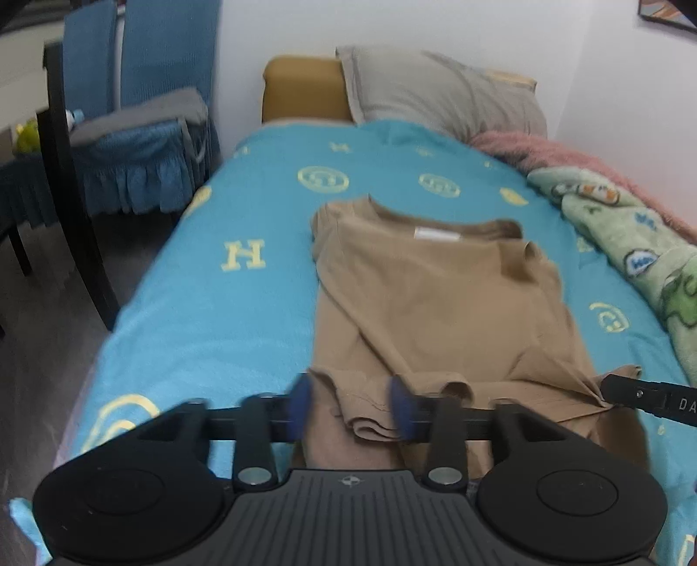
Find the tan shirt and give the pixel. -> [440, 304]
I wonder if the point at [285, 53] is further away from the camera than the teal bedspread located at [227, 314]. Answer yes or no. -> Yes
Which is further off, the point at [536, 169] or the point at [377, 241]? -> The point at [536, 169]
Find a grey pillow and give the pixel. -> [440, 96]
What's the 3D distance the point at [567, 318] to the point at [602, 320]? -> 6.7 inches
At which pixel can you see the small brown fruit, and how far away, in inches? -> Small brown fruit not found
